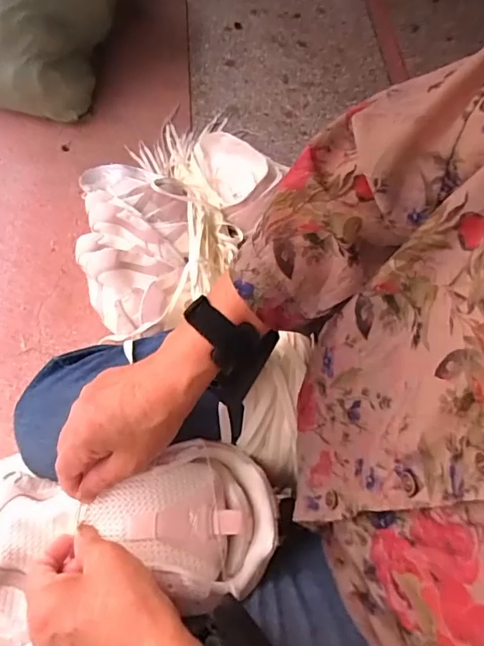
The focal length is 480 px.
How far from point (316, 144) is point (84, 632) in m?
0.336

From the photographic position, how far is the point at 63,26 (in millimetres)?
900

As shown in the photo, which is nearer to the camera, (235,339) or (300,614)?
(235,339)

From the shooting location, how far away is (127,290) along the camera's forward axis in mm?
807

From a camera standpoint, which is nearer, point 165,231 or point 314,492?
point 314,492

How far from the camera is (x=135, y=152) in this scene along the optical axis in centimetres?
106.1

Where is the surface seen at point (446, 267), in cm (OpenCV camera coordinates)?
(11.1, -3.4, 27.0)

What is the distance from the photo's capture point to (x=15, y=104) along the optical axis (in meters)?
0.941

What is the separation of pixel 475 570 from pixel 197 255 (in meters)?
0.614

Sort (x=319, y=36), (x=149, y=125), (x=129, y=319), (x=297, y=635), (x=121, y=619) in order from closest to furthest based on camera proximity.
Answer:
(x=121, y=619) < (x=297, y=635) < (x=129, y=319) < (x=149, y=125) < (x=319, y=36)

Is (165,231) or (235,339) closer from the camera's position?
(235,339)

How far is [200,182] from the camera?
977 millimetres

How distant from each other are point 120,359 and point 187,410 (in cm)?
12.4

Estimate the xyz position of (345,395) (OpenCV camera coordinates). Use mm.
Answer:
(71, 45, 359)

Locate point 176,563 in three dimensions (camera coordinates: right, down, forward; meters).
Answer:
(-0.049, 0.165, 0.382)

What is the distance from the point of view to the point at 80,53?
0.970 m

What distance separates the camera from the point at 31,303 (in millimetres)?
896

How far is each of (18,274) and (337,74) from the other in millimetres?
955

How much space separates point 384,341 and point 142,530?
223 mm

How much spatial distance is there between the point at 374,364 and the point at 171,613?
0.190 m

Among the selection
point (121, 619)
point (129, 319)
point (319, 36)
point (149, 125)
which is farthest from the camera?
point (319, 36)

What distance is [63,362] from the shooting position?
468 mm

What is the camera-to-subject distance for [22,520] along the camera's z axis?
1.236ft
